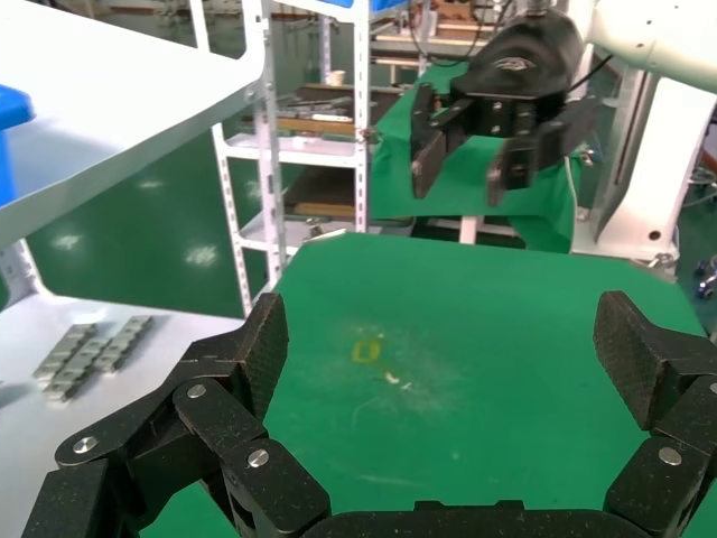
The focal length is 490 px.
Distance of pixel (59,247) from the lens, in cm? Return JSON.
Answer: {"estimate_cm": 251.9}
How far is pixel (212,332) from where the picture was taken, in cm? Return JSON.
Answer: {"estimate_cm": 77.2}
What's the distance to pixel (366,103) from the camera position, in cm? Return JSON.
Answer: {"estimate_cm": 133.1}
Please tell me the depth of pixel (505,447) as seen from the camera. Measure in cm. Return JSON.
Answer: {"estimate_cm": 46.6}
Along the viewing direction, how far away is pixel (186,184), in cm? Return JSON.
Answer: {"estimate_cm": 311.7}
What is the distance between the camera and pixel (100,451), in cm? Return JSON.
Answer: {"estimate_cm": 9.5}
